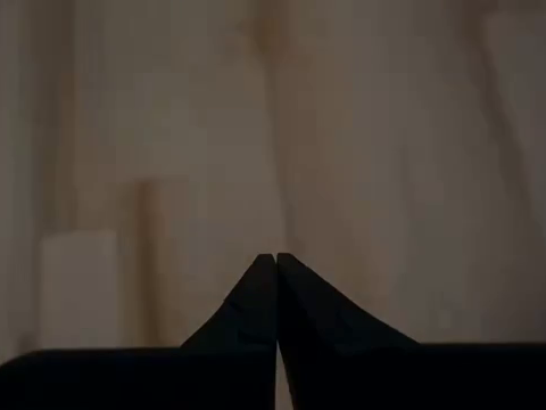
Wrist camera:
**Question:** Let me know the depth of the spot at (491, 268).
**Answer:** 20.5 cm

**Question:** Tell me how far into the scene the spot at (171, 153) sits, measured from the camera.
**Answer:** 20.7 cm

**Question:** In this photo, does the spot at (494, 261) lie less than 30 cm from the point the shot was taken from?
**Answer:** yes

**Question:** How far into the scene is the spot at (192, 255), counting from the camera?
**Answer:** 19.6 cm

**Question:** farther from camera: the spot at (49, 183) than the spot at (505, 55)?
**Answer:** no

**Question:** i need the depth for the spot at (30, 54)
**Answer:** 21.4 cm

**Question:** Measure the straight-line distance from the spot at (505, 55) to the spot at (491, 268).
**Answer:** 13.0 cm

